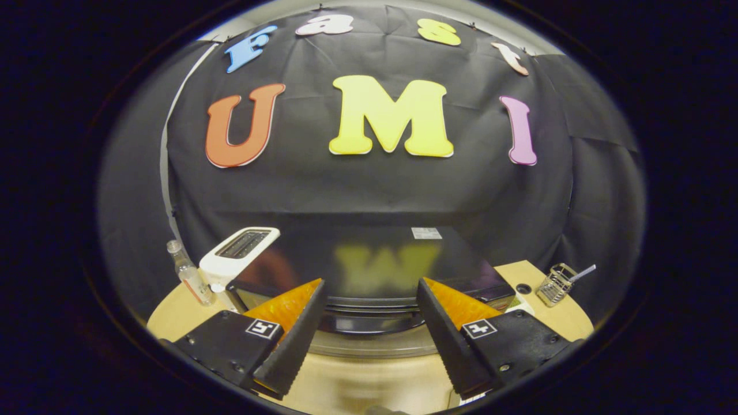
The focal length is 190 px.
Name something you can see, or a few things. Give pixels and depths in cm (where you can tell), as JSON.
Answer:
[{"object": "oven", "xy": [375, 265], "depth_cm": 22.4}, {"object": "tabletop", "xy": [553, 323]}, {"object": "wire basket", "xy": [554, 283]}, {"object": "small bottle", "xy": [187, 279]}, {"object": "white toaster", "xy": [236, 256], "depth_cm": 25.8}]

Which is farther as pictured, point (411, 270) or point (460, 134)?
point (460, 134)

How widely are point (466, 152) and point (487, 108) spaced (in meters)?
0.226

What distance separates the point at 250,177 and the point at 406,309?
0.532m

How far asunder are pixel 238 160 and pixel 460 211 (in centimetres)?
68.8

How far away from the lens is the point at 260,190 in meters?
0.453

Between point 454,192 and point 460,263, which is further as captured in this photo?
point 454,192

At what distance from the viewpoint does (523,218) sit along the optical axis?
0.526 m

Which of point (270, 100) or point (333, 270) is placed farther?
point (270, 100)

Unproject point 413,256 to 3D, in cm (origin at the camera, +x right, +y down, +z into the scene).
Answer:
(5.3, 7.2, 24.4)

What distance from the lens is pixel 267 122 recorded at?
41.4 cm

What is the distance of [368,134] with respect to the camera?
1.501ft

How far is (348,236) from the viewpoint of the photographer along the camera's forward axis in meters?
0.312

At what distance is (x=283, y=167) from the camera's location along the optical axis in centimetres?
45.0

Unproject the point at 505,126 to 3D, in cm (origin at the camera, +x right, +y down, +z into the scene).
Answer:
(44.4, -32.5, 43.9)

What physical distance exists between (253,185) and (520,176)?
86.0 cm

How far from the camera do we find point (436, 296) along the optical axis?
11.0 cm

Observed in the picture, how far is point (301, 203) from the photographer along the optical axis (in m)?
0.473
